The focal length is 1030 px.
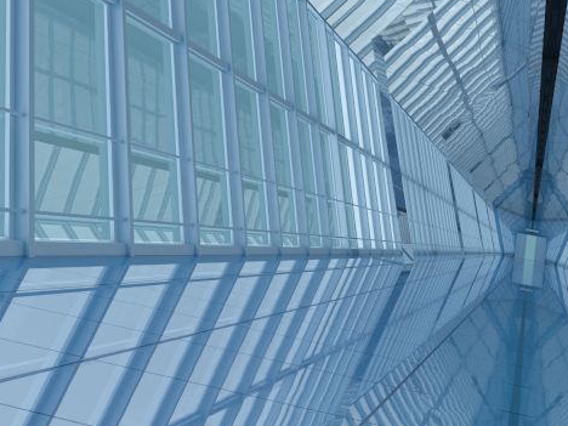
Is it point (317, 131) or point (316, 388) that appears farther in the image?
point (317, 131)

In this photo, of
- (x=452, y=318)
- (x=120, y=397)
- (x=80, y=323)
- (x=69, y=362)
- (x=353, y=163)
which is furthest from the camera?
(x=353, y=163)

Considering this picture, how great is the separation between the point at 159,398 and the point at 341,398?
89 cm

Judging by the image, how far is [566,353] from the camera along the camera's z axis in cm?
804

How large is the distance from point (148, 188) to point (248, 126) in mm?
3163

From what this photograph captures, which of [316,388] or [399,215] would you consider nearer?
[316,388]

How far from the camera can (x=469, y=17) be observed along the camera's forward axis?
1546cm

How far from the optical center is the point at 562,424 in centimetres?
468

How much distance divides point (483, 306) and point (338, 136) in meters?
10.3

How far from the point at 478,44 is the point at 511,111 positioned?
25.6 ft

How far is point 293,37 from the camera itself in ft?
112

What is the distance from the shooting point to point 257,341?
217 inches

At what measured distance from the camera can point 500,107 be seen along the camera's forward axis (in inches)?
989

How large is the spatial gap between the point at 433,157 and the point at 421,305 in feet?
101

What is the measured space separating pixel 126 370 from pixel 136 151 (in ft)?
85.1

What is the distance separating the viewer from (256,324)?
20.4 feet

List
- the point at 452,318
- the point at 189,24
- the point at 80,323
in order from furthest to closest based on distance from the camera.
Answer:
the point at 189,24, the point at 452,318, the point at 80,323

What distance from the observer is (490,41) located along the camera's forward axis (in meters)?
16.8

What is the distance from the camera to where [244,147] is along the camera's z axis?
29381 millimetres

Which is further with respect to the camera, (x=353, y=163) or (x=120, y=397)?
(x=353, y=163)

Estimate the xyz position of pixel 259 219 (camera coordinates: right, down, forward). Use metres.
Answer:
(-0.66, 0.11, 29.04)

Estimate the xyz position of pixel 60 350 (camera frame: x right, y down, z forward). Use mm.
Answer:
(-816, 463, 4197)

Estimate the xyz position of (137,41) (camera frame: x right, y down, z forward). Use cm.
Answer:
(-445, -496, 3146)
